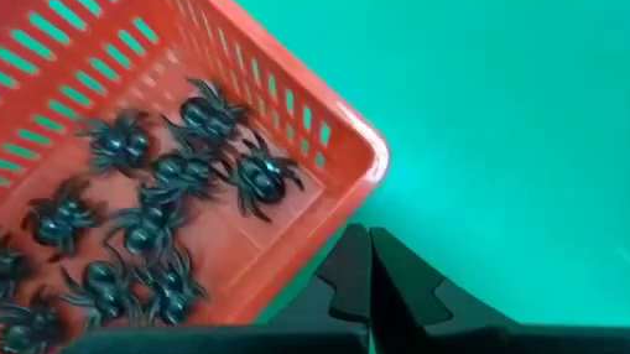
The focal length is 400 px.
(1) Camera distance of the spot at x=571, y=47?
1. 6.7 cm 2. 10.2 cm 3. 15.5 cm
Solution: 3
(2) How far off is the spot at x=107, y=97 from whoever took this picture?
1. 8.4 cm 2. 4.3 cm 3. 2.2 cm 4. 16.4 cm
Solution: 4
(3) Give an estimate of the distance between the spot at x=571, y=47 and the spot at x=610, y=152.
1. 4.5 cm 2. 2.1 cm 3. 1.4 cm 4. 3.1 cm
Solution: 1
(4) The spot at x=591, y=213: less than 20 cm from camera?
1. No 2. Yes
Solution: 2
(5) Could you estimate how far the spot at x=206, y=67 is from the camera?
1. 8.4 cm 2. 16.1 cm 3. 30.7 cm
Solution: 2
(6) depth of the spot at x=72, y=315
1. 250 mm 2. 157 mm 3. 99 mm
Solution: 2
